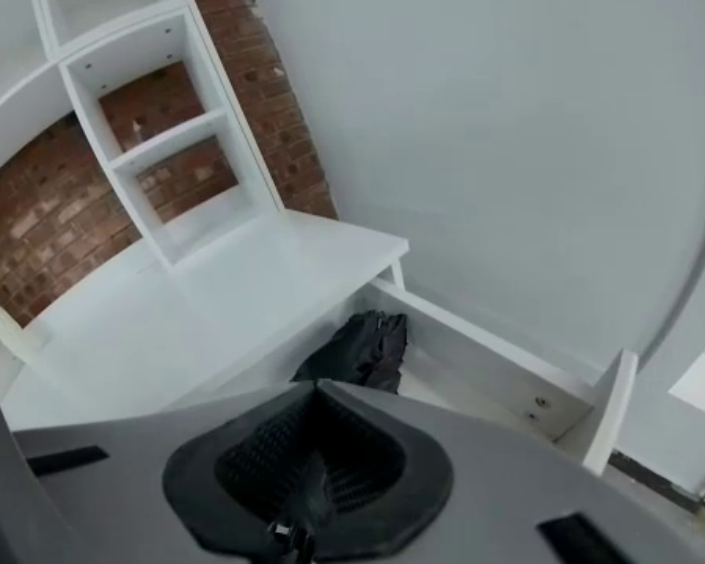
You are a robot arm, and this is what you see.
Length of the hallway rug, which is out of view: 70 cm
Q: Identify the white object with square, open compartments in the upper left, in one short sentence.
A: It is a white shelving unit.
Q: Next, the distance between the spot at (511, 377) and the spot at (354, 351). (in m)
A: 0.154 m
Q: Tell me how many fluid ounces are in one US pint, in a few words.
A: 16 US fluid ounces
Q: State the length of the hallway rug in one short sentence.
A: The hallway rug is 70 cm long.
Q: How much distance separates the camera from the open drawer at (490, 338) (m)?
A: 0.217 m
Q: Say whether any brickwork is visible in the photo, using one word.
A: Yes
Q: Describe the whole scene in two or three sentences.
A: A white desk or cabinet with open shelves stands against a brick wall, next to a plain pale wall. A drawer is pulled out, with a crumpled dark fabric-like item inside. The grey and black gripper fills the bottom of the view.
